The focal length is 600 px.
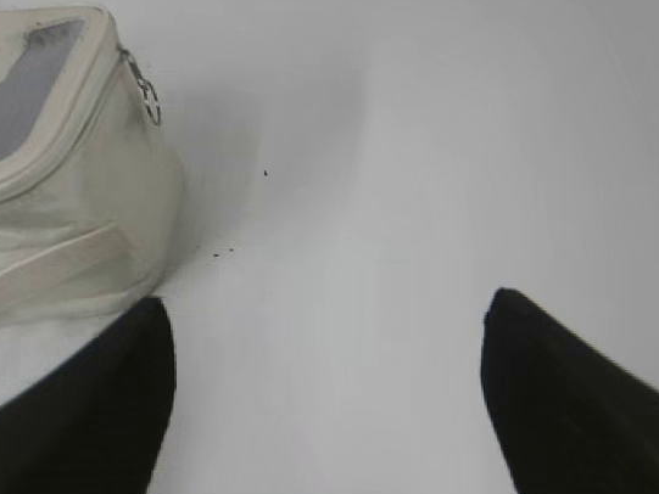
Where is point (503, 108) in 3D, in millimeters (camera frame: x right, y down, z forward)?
(128, -102, 436)

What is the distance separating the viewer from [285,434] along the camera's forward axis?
13.42 inches

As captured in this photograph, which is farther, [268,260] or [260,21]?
[260,21]

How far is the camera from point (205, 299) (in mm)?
393

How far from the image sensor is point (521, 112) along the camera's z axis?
1.414ft

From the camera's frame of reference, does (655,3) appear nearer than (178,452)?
No

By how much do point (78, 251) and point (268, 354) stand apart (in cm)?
12.5

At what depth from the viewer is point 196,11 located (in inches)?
21.51

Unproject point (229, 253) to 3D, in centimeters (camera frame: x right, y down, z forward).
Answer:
(-6.8, 0.4, 40.7)

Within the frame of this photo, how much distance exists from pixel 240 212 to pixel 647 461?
0.37 metres

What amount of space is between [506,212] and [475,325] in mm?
83

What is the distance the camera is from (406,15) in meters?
0.50

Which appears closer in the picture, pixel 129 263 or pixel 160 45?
pixel 129 263

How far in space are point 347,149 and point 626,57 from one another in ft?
0.72

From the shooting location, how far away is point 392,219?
402 millimetres

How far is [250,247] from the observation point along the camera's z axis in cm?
40.8

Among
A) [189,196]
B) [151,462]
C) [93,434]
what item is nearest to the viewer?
[93,434]

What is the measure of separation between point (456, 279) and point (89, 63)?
24.2cm

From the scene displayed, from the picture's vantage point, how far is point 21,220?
307 mm

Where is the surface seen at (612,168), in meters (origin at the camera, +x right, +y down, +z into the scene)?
(0.188, -0.052, 0.396)

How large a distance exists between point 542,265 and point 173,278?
238 millimetres

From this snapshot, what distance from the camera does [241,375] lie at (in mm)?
363

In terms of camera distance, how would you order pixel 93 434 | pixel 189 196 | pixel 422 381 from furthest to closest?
pixel 189 196 > pixel 422 381 > pixel 93 434
